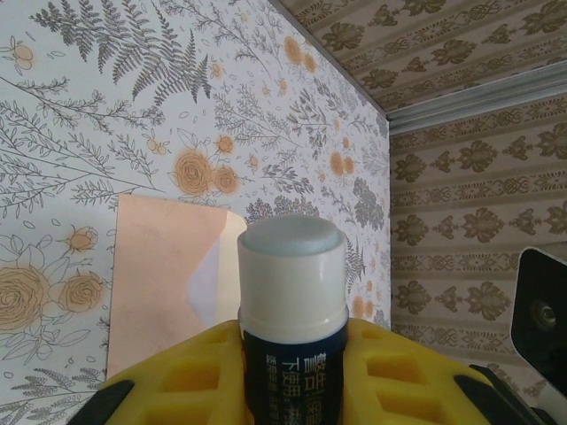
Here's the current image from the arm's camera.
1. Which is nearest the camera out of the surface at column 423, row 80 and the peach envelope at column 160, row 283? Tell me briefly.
Should be the peach envelope at column 160, row 283.
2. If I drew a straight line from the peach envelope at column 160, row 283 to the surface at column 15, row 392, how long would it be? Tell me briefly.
I get 4.5 inches.
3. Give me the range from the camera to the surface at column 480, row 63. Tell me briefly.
Estimated at 24.4 inches.
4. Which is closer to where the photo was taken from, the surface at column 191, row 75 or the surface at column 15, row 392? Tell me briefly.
Should be the surface at column 15, row 392.
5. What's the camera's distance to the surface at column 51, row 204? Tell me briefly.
Estimated at 9.4 inches.
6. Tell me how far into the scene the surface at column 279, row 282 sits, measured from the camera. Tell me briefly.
Looks like 2.6 inches.
